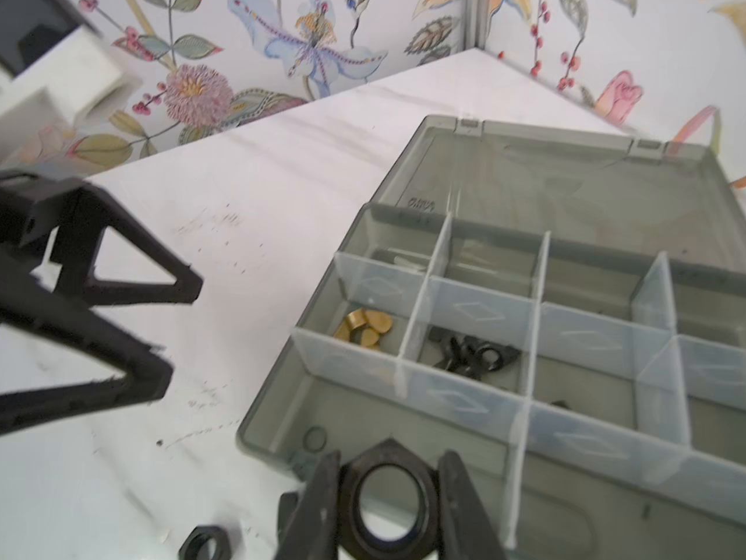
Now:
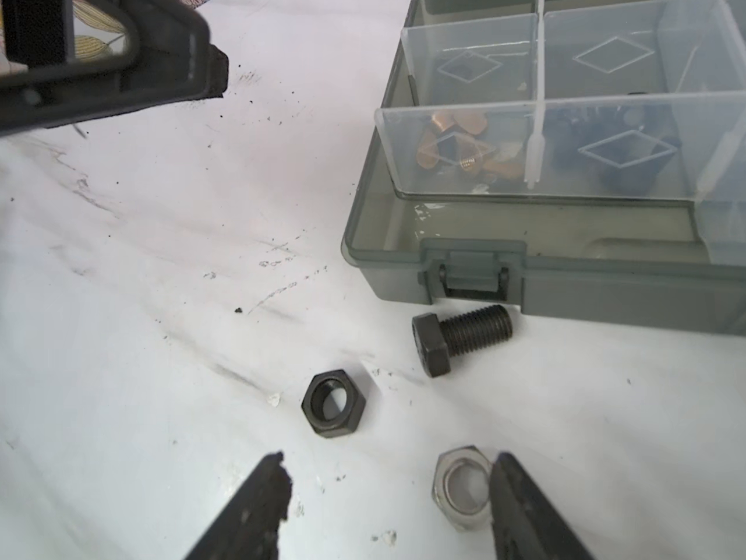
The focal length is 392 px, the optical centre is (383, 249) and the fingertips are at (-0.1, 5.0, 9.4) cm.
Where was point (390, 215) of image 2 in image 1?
[297, 389]
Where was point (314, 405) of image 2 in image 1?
[189, 554]
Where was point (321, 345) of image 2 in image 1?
[213, 494]
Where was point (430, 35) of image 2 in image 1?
[357, 260]
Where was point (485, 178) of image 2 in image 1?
[371, 381]
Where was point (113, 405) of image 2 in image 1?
[33, 506]
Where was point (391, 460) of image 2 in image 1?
out of view
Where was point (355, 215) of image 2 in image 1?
[255, 407]
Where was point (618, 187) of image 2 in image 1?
[458, 419]
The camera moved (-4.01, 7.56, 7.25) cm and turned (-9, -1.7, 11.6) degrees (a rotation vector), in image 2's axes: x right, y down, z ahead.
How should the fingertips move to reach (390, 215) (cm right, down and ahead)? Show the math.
In image 1: (297, 389)
Lens distortion: small, but non-square pixels can throw off triangulation
Depth ≈ 21.3 cm
Right of the camera = (x − centre x) × depth ÷ focal length = (390 − 383) × 21.3 ÷ 392 = 0.4 cm
Down from the camera = (y − centre y) × depth ÷ focal length = (215 − 249) × 21.3 ÷ 392 = -1.8 cm
Offset = (right, down, depth) − fingertips = (0.4, -1.8, 21.3) − (-0.1, 5.0, 9.4) = (0.5, -6.8, 11.9) cm
If I closed now, would that point be between the fingertips? no
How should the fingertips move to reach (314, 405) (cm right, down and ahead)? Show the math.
In image 1: (189, 554)
Lens distortion: small, but non-square pixels can throw off triangulation
Depth ≈ 16.8 cm
Right of the camera ≈ -2.9 cm
Down from the camera ≈ 6.2 cm
Offset = (right, down, depth) − fingertips = (-2.9, 6.2, 16.8) − (-0.1, 5.0, 9.4) = (-2.8, 1.2, 7.4) cm
If I closed now, would that point be between the fingertips? no
